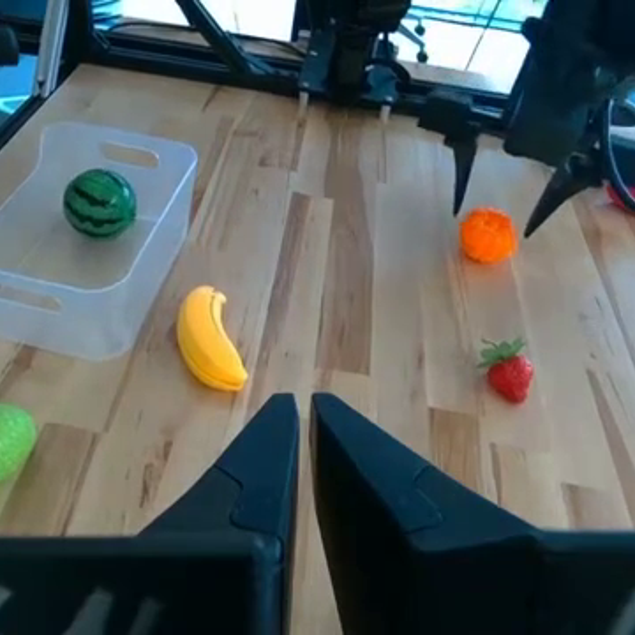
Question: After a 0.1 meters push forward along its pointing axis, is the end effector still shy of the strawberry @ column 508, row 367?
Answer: Yes

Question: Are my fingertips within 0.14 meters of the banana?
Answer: No

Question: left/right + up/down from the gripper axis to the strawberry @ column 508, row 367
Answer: To center the strawberry @ column 508, row 367 on the tool axis, the gripper moves 0.186 meters to the right and 0.131 meters down.

